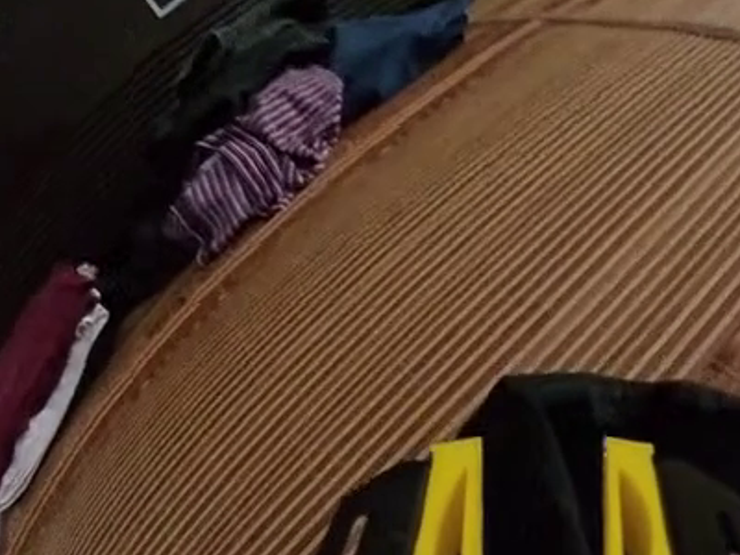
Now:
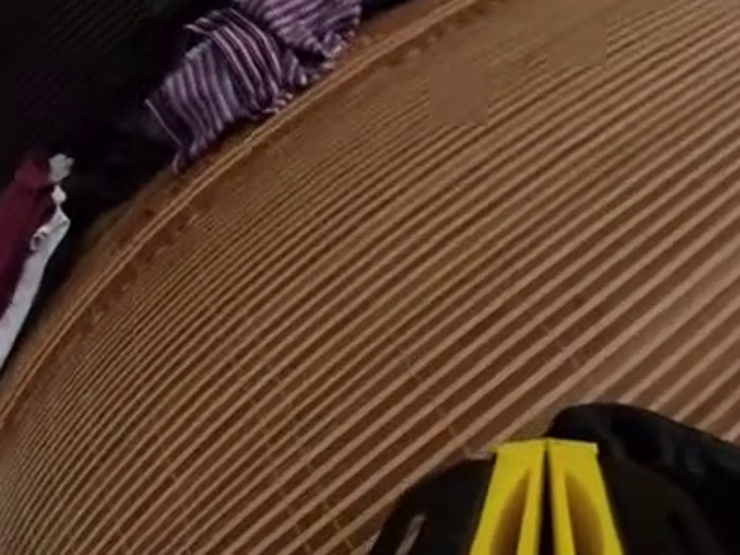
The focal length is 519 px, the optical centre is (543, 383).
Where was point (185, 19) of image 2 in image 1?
[196, 137]
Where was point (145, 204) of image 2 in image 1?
[177, 292]
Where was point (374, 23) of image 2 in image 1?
[353, 128]
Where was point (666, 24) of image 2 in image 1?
[578, 95]
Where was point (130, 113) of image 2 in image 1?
[151, 221]
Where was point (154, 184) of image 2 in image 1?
[183, 276]
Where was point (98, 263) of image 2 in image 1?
[139, 343]
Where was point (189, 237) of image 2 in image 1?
[221, 312]
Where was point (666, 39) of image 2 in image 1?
[578, 107]
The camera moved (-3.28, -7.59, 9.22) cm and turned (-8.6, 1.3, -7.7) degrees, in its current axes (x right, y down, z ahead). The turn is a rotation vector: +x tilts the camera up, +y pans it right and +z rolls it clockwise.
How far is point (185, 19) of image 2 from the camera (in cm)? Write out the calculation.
In image 1: (196, 137)
Lens distortion: too large to triangulate
Depth by eye ≈ 48.3 cm
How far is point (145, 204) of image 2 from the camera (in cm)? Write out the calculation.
In image 1: (177, 292)
Lens distortion: too large to triangulate
Depth by eye ≈ 51.0 cm
